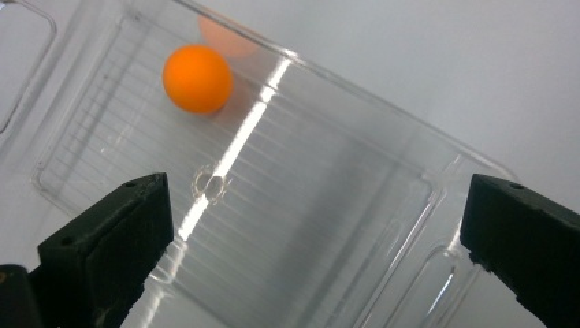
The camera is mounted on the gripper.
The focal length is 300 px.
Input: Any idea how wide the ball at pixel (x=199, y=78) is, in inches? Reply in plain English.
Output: The estimated width of the ball at pixel (x=199, y=78) is 1.6in.
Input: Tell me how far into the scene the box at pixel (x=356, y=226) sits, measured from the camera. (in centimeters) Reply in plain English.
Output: Seen from the camera, the box at pixel (x=356, y=226) lies at a depth of 18.7cm.
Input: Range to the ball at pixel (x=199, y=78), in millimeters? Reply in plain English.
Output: Along the camera's viewing axis, the ball at pixel (x=199, y=78) is 166mm out.
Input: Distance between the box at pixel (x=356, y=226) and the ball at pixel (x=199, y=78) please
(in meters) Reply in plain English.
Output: distance from the box at pixel (x=356, y=226) to the ball at pixel (x=199, y=78) is roughly 0.129m
